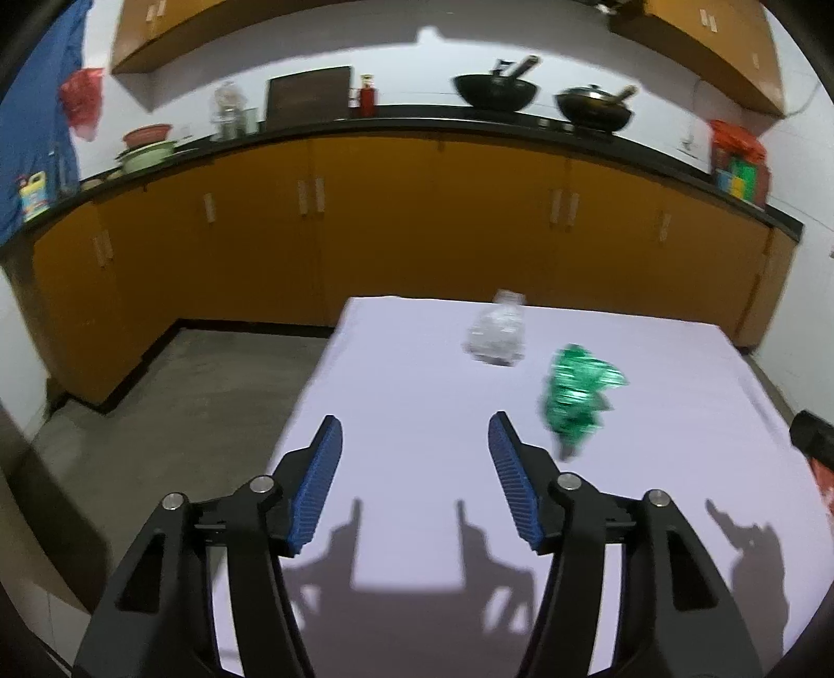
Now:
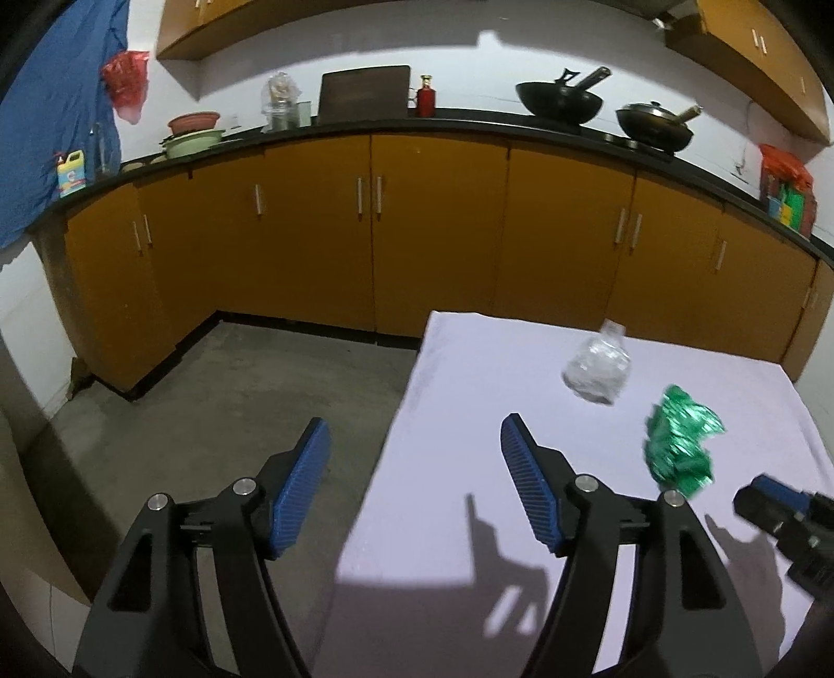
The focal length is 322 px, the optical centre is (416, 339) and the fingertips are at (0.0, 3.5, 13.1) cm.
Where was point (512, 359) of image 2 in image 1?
[416, 332]
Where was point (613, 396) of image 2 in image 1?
[509, 357]
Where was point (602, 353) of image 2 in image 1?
[494, 319]
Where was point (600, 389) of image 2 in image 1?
[496, 352]
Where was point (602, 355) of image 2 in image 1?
[493, 320]
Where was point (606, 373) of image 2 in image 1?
[499, 336]
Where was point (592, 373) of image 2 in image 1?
[487, 337]
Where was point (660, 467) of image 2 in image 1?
[551, 419]
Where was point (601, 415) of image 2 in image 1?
[497, 375]
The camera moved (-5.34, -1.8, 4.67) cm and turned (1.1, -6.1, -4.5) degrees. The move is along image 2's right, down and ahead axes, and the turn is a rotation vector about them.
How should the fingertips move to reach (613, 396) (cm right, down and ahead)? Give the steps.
In image 1: (509, 357)
Lens distortion: too large to triangulate
Depth by eye ≈ 24.1 cm
Right of the camera ≈ 17.3 cm
Down from the camera ≈ 5.1 cm
Offset = (right, down, depth) - fingertips = (17.3, 5.1, 24.1) - (0.0, 3.5, 13.1) = (17.3, 1.6, 11.0) cm
Is that point where the fingertips would close? no
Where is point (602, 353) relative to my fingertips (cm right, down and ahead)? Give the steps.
In image 1: (494, 319)
Lens distortion: too large to triangulate
Depth by eye ≈ 24.4 cm
Right of the camera ≈ 16.1 cm
Down from the camera ≈ 1.3 cm
Offset = (right, down, depth) - fingertips = (16.1, 1.3, 24.4) - (0.0, 3.5, 13.1) = (16.1, -2.2, 11.3) cm
Is that point where the fingertips would close? no
